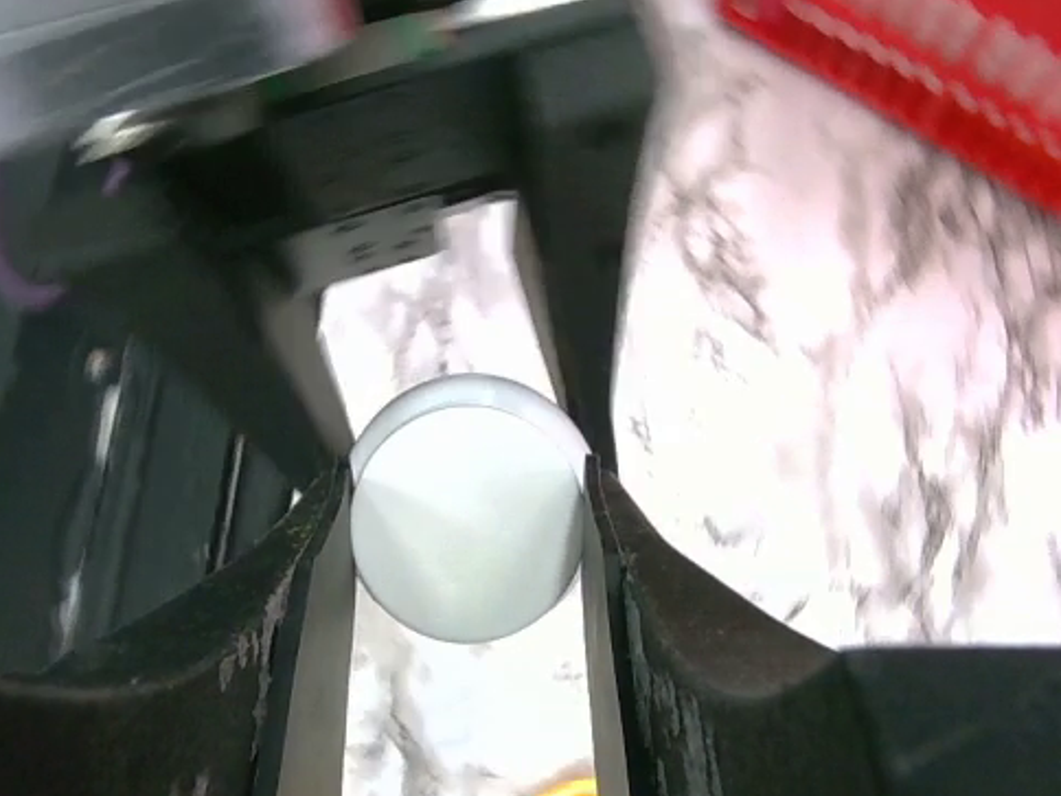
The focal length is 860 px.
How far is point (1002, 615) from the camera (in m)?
0.386
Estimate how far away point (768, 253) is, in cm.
43.8
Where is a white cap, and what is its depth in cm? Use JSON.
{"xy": [468, 470], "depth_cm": 14.2}
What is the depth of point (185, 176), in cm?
14.0
